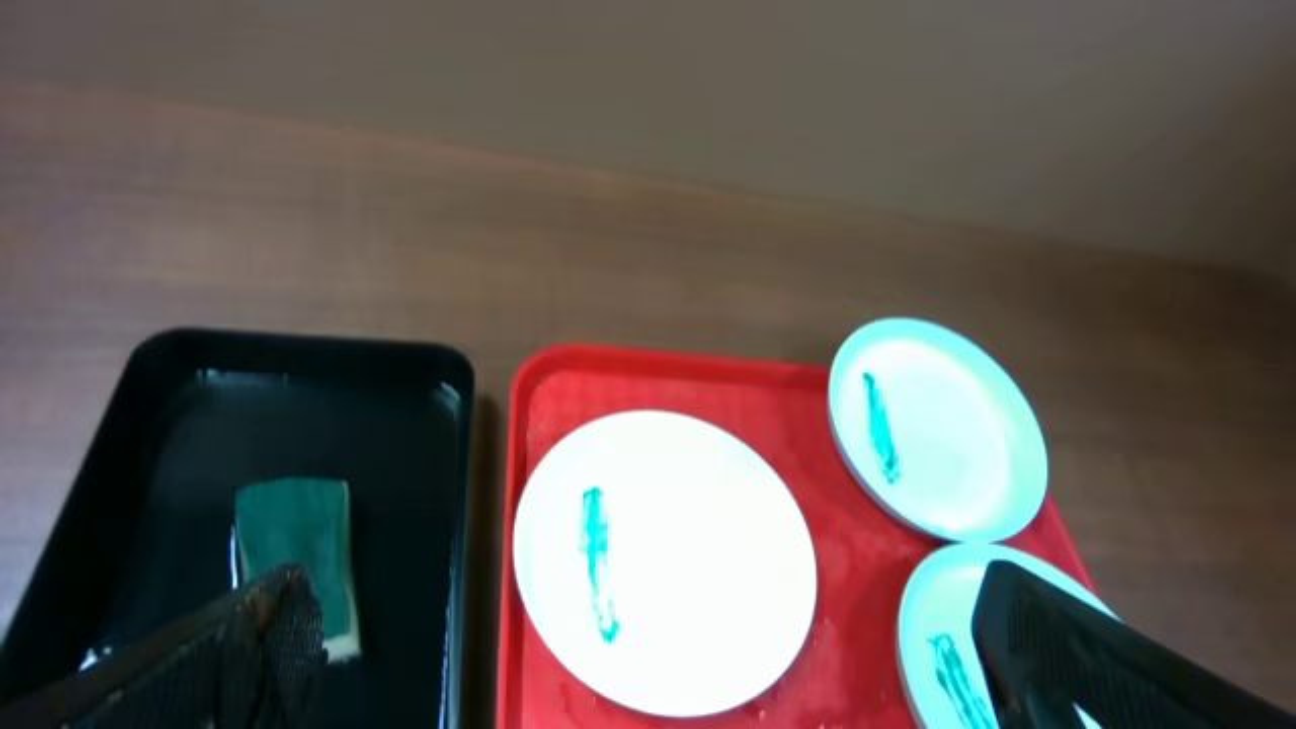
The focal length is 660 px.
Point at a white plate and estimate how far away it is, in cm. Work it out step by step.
Location: (677, 638)
Opposite edges: (551, 451), (777, 677)
Apparent size = √((777 - 551)² + (677 - 451)²) = 320 px
True size ≈ 18.3 cm
Distance from the camera = focal length × true size / apparent size = 660 × 18.3 / 320 = 37.7 cm
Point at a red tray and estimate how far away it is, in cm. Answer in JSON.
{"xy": [762, 397], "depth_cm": 49.9}
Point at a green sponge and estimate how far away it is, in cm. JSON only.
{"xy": [290, 509], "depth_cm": 33.6}
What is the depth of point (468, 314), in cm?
48.1
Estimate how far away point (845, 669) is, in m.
0.391
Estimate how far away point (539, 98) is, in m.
0.562
